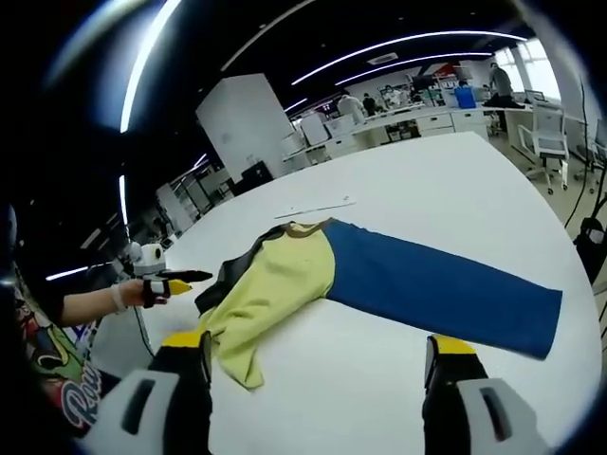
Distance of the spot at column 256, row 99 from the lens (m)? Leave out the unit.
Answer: 2.515
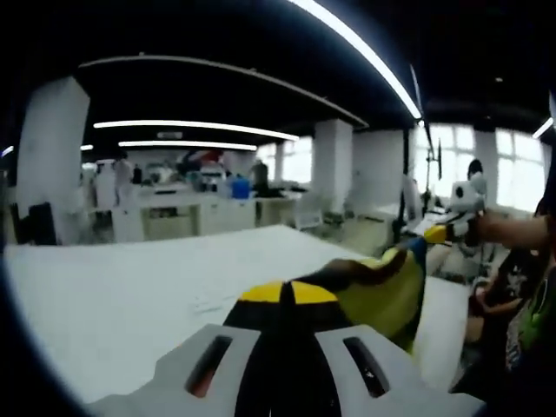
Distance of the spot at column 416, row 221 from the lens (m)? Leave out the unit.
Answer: 0.780
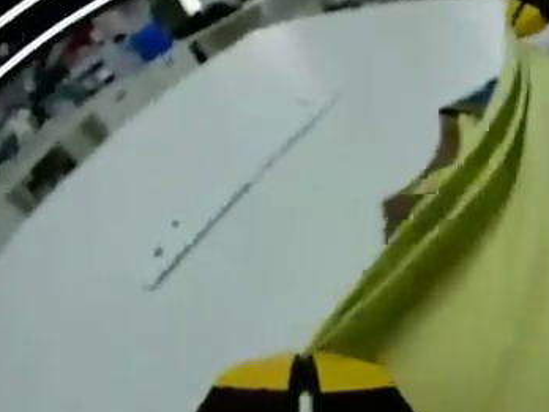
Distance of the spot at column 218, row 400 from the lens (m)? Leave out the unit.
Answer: 0.077
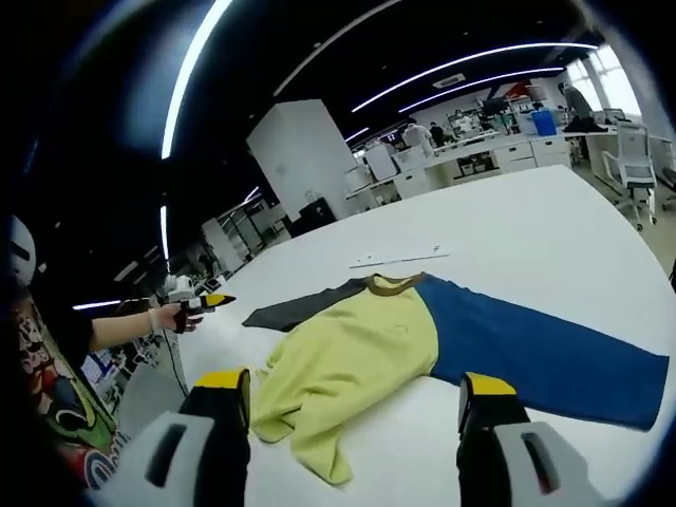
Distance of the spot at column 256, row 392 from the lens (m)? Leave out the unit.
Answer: 0.330
